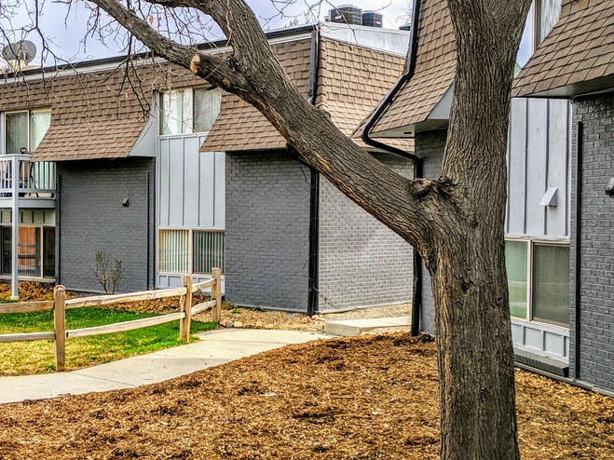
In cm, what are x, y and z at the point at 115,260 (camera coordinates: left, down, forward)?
(463, 73, 1945)

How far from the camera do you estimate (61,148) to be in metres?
19.6

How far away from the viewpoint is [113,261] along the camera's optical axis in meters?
19.5

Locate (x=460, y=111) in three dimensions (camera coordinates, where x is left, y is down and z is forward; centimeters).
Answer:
(-98, -77, 546)

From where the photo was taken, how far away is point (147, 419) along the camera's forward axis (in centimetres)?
743

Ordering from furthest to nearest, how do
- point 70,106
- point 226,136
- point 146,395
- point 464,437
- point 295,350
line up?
point 70,106 > point 226,136 > point 295,350 > point 146,395 > point 464,437

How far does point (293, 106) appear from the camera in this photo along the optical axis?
546cm

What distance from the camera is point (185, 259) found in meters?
18.6

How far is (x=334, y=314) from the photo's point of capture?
16.5 m

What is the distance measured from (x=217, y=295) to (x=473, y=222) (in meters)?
10.6

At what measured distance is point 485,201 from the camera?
17.4ft

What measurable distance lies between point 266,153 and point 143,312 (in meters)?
4.13

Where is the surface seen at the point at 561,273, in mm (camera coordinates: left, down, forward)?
(-2917, 501, 9988)

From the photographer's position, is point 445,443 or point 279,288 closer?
point 445,443

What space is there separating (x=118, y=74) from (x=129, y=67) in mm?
10759

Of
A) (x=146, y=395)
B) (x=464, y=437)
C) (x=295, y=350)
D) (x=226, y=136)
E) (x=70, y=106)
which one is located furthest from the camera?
(x=70, y=106)

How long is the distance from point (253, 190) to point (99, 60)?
5.58 meters

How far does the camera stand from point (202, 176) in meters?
18.1

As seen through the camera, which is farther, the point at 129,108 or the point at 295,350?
the point at 129,108

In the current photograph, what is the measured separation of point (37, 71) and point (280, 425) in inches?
556

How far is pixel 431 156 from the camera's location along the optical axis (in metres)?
12.3

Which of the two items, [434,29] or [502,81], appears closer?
[502,81]

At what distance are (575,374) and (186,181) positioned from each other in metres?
11.0
